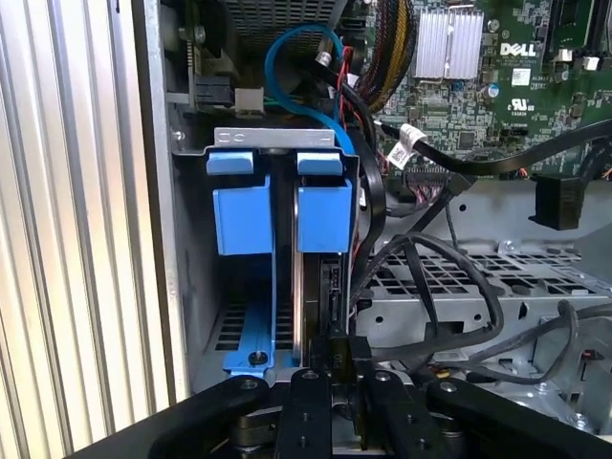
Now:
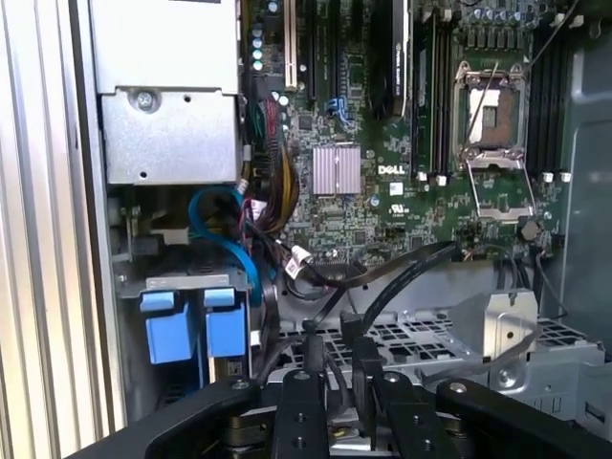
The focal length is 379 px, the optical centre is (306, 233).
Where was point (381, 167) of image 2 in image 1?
[504, 46]
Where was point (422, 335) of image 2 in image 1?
[537, 268]
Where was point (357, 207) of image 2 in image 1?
[466, 99]
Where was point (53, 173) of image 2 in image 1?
[90, 41]
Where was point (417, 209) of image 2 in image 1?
[545, 107]
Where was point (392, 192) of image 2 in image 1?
[515, 82]
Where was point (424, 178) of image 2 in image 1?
[568, 57]
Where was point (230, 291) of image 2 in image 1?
[335, 156]
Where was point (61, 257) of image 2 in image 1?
[102, 149]
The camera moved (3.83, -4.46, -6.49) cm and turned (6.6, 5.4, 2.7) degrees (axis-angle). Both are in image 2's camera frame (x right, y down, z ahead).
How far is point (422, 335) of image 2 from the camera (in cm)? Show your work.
In image 1: (537, 268)
Lens distortion: small
Corrected for the turn = (537, 268) rotated by (-6.6, -5.4, -2.7) degrees = (496, 300)
Shift in x = 496 − 422 = 74 px
Pixels from centre = 496 − 306 = 190 px
Depth = (focal length × move right − pixels from centre × move ahead) / shift = (379 × 3.83 − 190 × (-6.49)) / 74 = (1451.57 − (-1233.1)) / 74 = 2684.67 / 74 = 36.3 cm
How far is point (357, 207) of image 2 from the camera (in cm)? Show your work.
In image 1: (466, 99)
Lens distortion: small
Corrected for the turn = (466, 99) rotated by (-6.6, -5.4, -2.7) degrees = (416, 144)
Shift in y = 144 − 207 = -63 px
Pixels from centre = 144 − 233 = -89 px
Depth = (focal length × move down − pixels from centre × move ahead) / shift = (379 × (-4.46) − (-89) × (-6.49)) / (-63) = (-1690.34 − 577.61) / (-63) = -2267.95 / (-63) = 36.0 cm
